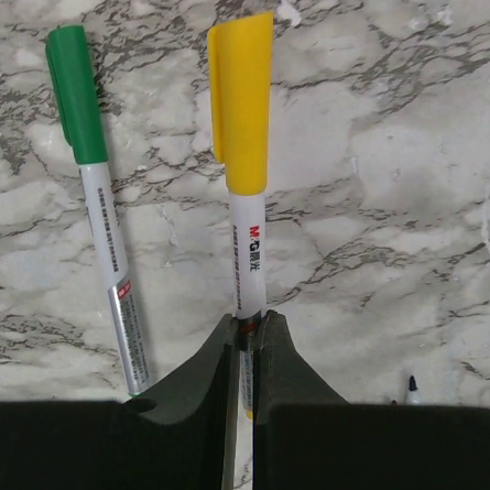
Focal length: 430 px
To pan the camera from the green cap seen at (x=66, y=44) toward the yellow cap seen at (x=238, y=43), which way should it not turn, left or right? left
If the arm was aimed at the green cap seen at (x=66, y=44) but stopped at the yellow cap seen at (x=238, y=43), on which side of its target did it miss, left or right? right
